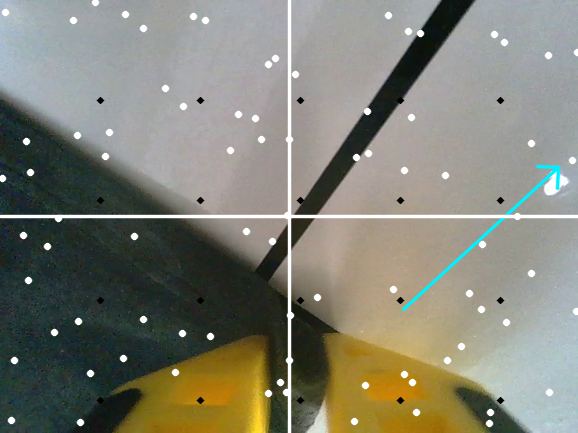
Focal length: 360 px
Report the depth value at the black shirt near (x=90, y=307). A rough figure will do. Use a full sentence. The image puts the black shirt near (x=90, y=307) at a depth of 0.11m.
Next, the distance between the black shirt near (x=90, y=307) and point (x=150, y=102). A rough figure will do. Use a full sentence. The direct distance between the black shirt near (x=90, y=307) and point (x=150, y=102) works out to 0.07m.
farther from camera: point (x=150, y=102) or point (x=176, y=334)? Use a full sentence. Checking point (x=150, y=102) against point (x=176, y=334), the farther from the camera turns out to be point (x=176, y=334).
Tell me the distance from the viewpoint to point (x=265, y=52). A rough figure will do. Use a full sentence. The image puts point (x=265, y=52) at a depth of 0.06m.
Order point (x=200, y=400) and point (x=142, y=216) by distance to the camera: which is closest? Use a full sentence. Of point (x=200, y=400) and point (x=142, y=216), the camera is closer to point (x=200, y=400).
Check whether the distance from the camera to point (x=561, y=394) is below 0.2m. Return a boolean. true
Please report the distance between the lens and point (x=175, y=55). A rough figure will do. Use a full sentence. The z-distance from the camera to point (x=175, y=55) is 0.07m.
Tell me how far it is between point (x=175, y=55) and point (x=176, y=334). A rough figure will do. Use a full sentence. The real-world distance between point (x=175, y=55) and point (x=176, y=334) is approximately 0.08m.
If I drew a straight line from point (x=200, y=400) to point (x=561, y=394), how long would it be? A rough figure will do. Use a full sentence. The 3D distance between point (x=200, y=400) and point (x=561, y=394) comes to 0.08m.
